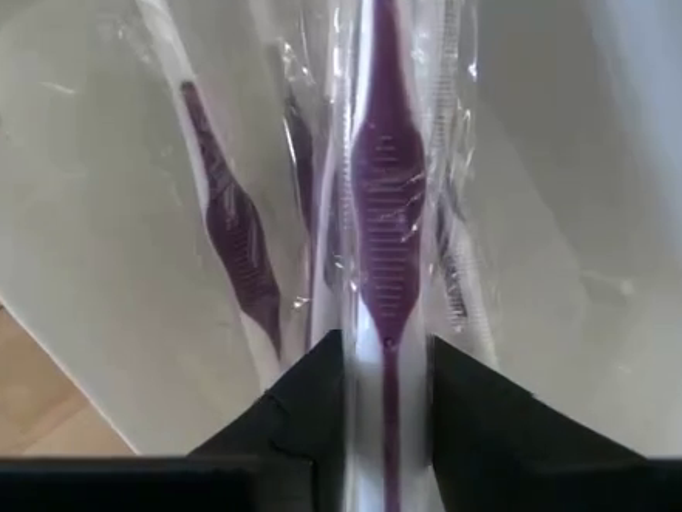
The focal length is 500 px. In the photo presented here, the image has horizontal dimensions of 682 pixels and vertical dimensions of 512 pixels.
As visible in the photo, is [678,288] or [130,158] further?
[678,288]

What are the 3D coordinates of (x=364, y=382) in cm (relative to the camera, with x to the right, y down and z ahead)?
(0.4, 2.2, 8.7)

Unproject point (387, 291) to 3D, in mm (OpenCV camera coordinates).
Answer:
(8, 6, 87)

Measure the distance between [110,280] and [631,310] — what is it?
0.543 ft

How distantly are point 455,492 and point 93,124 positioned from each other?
13.0 centimetres

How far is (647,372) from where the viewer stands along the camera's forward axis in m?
0.167

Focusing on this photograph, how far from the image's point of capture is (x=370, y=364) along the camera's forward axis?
8.7 cm

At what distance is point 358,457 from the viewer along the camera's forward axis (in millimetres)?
87

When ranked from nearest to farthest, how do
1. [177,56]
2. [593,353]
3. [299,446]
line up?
[299,446]
[177,56]
[593,353]

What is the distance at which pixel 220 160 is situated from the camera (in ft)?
0.470

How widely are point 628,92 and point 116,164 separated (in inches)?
6.11

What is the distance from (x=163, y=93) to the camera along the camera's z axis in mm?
140

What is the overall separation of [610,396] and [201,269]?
0.456 ft

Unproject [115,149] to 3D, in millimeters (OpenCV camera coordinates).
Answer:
(-64, -30, 141)

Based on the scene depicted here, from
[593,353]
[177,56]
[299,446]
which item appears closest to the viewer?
[299,446]

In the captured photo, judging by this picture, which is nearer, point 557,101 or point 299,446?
point 299,446

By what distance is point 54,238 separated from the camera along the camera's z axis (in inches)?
5.61

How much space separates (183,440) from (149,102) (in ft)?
0.333

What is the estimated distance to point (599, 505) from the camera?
0.144 feet

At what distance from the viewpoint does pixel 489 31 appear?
146 mm

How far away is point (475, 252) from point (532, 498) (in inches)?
4.22

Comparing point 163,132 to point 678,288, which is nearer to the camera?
point 163,132

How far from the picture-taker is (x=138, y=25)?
0.137 meters
